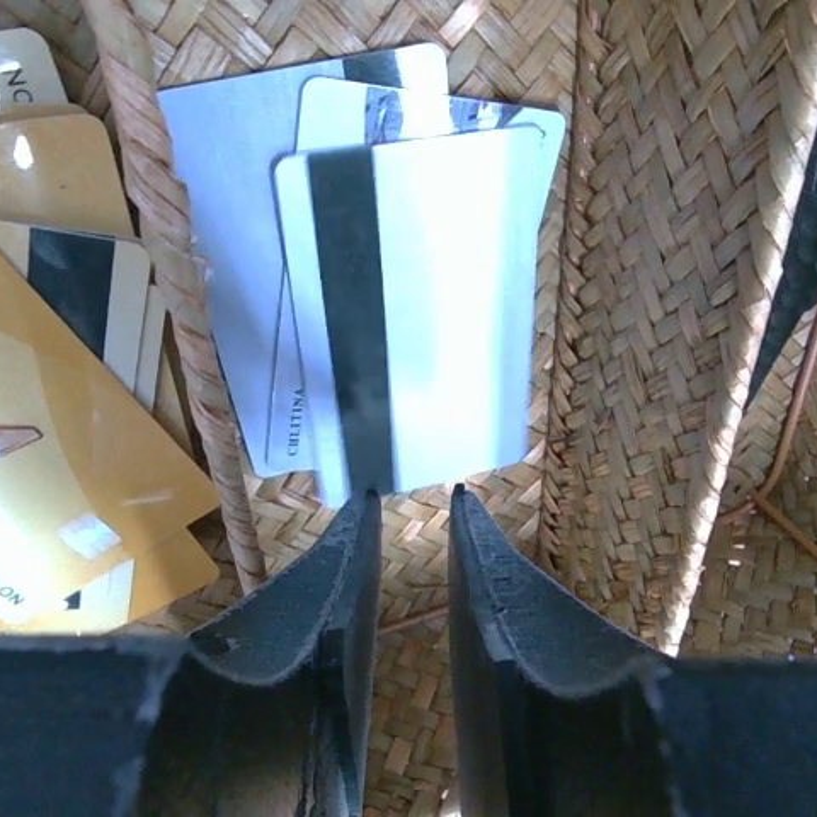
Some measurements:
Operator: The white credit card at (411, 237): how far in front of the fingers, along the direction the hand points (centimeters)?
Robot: 4.2
